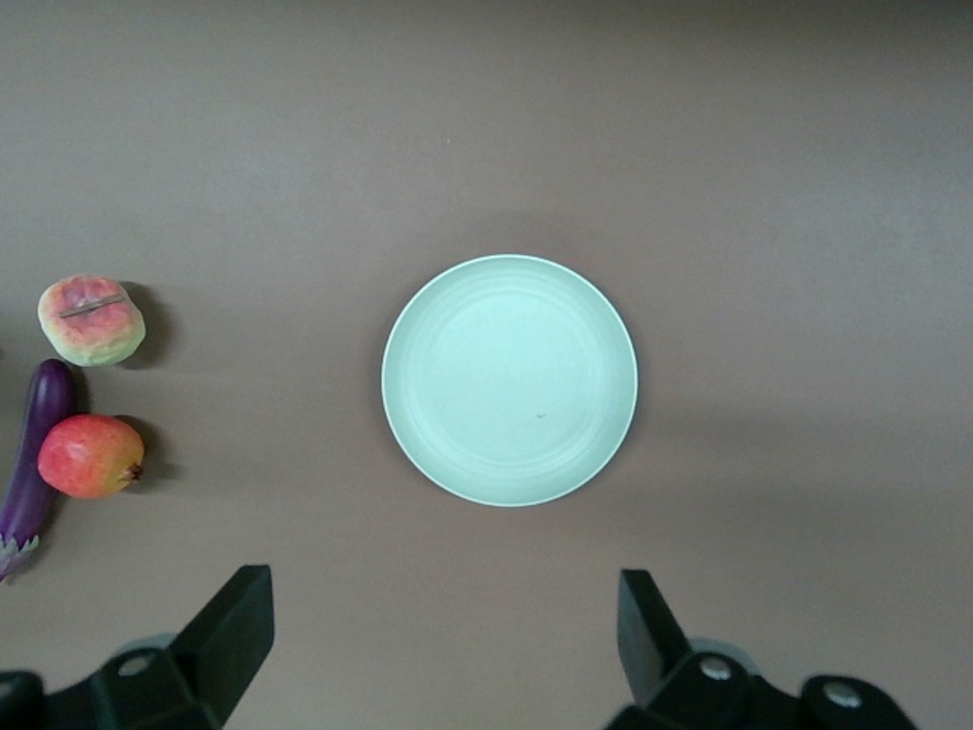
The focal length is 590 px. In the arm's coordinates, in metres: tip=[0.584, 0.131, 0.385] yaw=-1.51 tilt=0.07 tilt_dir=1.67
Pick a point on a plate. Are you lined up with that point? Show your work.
Plate: at (511, 373)
Spot straight below the gripper: (503, 382)
Gap right in the picture ≈ 0.008 m
Gap up in the picture ≈ 0.009 m
Picture right, in the arm's axes = (cos(yaw), sin(yaw)) = (cos(-1.51), sin(-1.51)) = (0.061, -0.998)
Picture up, in the arm's axes = (-sin(yaw), cos(yaw)) = (0.998, 0.061)
Move = gap right × picture right + gap up × picture up = 0.008 × (0.061, -0.998) + 0.009 × (0.998, 0.061) = (0.009, -0.007) m
Target = tip + move = (0.584, 0.131) + (0.009, -0.007) = (0.593, 0.124) m
Distance to move = √(0.009² + (-0.007)²) = 0.011 m
Lined up (within 0.02 m)? 0.011 < 0.02, so yes
